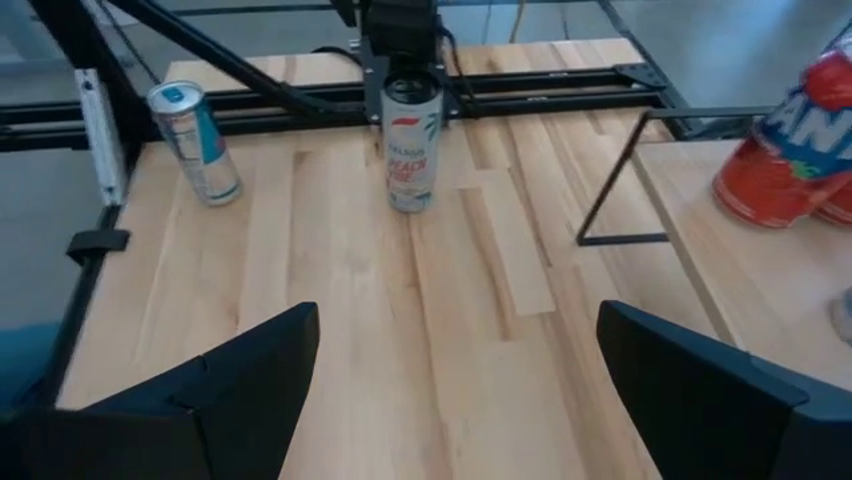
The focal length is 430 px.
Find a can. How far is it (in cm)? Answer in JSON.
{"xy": [413, 95], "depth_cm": 39.0}
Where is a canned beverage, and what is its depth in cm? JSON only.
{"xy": [179, 106], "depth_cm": 40.6}
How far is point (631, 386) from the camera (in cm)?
9.2
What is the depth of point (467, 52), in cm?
70.6
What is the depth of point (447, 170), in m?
0.55
